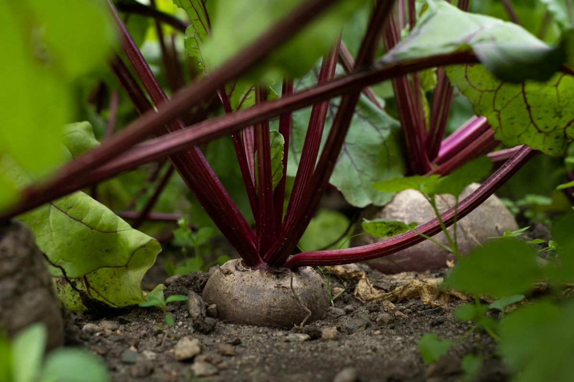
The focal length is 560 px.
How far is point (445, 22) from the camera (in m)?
0.21
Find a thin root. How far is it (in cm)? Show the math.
Pixel: (299, 302)
Edges: (289, 270), (306, 321)
Size in pixels = √((306 − 289)² + (321 − 270)²) = 54 px
True size ≈ 2.5 cm
Distance = focal length × true size / size in pixels = 560 × 2.5 / 54 = 25.9 cm
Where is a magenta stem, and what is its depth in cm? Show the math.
Pixel: (424, 228)
Edges: (287, 267), (533, 154)
Size in pixels = √((533 − 287)² + (267 − 154)²) = 271 px
True size ≈ 12.9 cm
Distance = focal length × true size / size in pixels = 560 × 12.9 / 271 = 26.7 cm
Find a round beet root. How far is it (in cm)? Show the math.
Pixel: (422, 214)
Edges: (351, 245), (512, 215)
Size in pixels = √((512 − 351)² + (245 − 215)²) = 164 px
True size ≈ 10.4 cm
Distance = focal length × true size / size in pixels = 560 × 10.4 / 164 = 35.5 cm
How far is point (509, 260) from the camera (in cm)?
19.1
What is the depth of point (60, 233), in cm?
24.4
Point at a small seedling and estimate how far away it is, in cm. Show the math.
Pixel: (194, 243)
Edges: (186, 217), (187, 273)
Size in pixels = √((187 − 186)² + (273 − 217)²) = 56 px
True size ≈ 3.7 cm
Distance = focal length × true size / size in pixels = 560 × 3.7 / 56 = 37.0 cm
